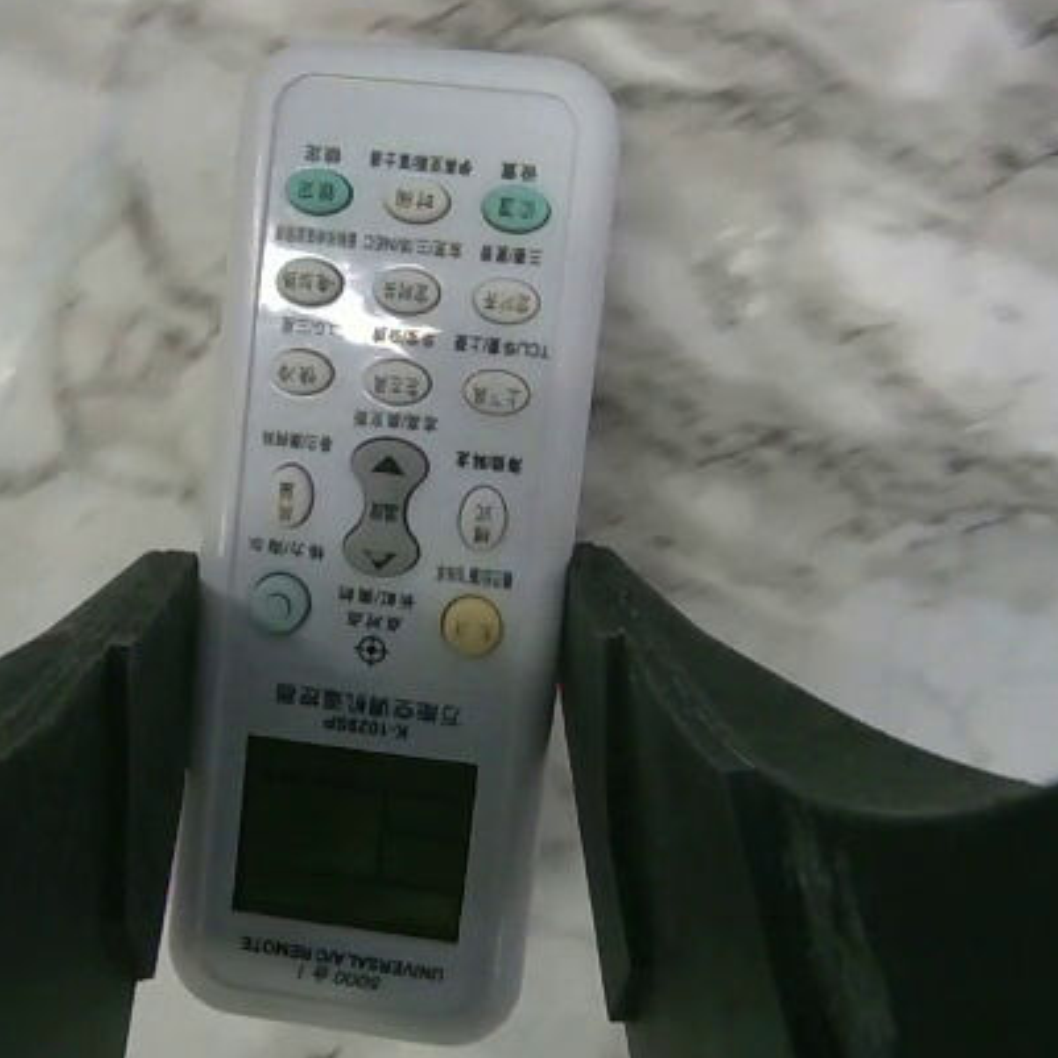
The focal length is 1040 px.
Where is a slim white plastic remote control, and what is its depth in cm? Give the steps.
Location: (426, 191)
Opposite edges: (212, 522), (569, 558)
Span in pixels = √((569 − 212)² + (558 − 522)²) = 359 px
True span ≈ 4.4 cm
Distance from the camera = focal length × true span / span in pixels = 1040 × 4.4 / 359 = 12.7 cm
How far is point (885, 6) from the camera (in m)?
0.146
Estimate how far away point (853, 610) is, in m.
0.160
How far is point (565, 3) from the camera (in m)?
0.150
